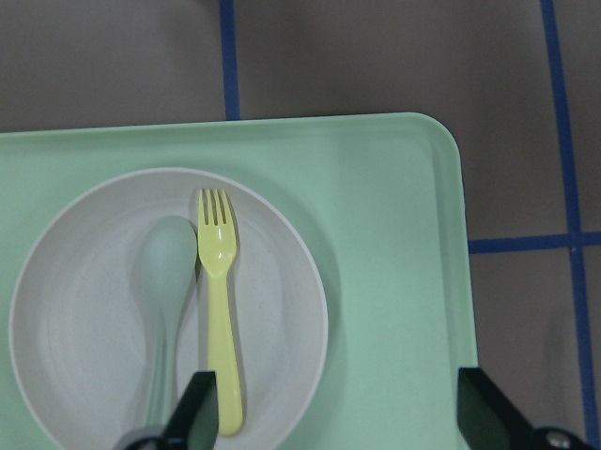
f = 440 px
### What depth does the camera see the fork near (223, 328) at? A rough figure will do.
approx. 0.29 meters

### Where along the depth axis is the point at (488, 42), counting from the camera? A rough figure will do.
approx. 0.32 meters

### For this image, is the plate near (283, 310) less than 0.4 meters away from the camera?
yes

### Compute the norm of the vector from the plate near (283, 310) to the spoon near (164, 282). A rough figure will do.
approx. 0.08 meters

